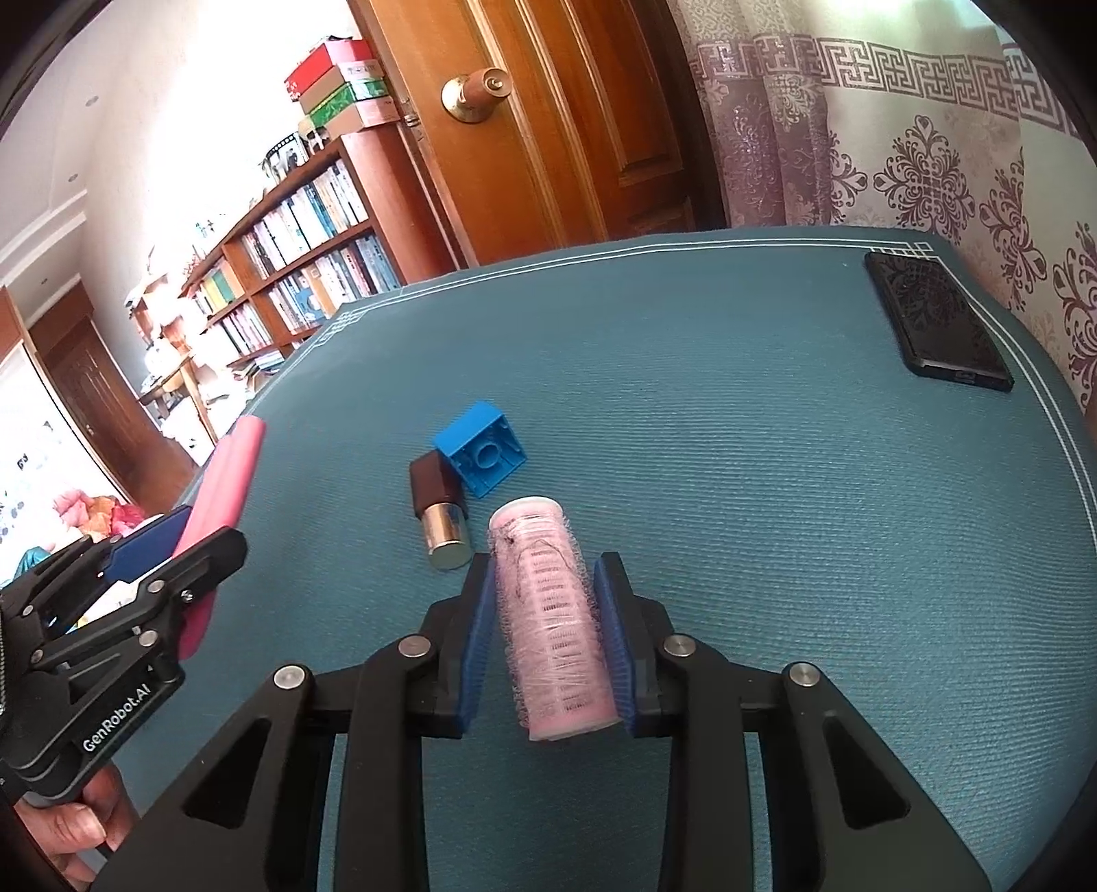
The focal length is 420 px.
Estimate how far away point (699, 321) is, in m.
0.241
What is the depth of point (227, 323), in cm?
154.3
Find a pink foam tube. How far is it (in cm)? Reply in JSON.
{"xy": [223, 493], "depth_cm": 14.1}
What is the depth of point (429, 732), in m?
0.063
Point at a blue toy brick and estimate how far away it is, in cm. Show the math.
Position in the image: (481, 447)
Edges: (458, 418), (505, 477)
Size in pixels = sqrt((505 - 458)^2 + (477 - 418)^2) = 75 px
Physical size ≈ 3.5 cm
Distance from the camera = focal length * physical size / size in pixels = 420 * 3.5 / 75 = 19.6 cm
